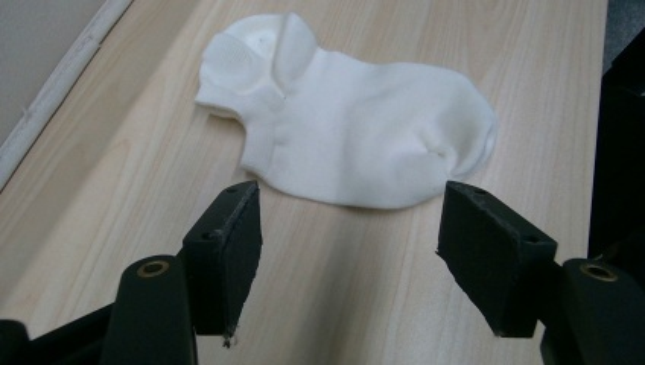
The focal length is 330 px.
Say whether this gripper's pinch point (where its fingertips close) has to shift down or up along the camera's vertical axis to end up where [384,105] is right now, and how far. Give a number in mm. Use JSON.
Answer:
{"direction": "up", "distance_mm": 49}

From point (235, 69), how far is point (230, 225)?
125mm

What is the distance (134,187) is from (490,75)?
0.658 ft

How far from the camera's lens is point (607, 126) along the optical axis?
287 mm

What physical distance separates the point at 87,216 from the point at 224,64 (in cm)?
10.2

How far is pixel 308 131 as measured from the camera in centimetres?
17.4

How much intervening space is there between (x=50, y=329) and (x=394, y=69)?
20.7 cm

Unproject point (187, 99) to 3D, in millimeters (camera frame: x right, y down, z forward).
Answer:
(-73, -45, 178)

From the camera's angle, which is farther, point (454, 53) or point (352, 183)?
point (454, 53)

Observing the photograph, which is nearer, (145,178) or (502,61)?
(145,178)

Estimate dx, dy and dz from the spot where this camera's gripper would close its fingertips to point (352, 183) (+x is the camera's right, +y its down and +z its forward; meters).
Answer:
(0.005, -0.007, 0.052)

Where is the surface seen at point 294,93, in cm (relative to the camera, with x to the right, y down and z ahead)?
(-1.5, -4.8, 17.9)

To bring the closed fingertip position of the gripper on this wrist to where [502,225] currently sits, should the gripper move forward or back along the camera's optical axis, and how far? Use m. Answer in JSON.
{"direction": "back", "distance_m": 0.039}

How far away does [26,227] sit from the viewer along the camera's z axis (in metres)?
0.157

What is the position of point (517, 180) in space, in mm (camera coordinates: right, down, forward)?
(100, -1, 168)

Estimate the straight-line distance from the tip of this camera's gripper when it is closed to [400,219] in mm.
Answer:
57

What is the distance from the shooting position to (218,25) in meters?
0.193

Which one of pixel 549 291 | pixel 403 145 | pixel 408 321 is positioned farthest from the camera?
pixel 403 145

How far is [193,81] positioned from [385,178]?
117 millimetres

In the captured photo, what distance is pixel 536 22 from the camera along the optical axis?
197mm

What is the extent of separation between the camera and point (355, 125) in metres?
0.175

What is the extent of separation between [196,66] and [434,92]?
0.131m

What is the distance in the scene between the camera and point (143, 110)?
0.176m

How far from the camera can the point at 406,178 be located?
0.163 meters

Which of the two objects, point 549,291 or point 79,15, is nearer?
point 549,291

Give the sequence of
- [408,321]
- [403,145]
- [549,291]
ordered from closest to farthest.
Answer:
[549,291] < [408,321] < [403,145]

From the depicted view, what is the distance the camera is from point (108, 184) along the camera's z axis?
164mm
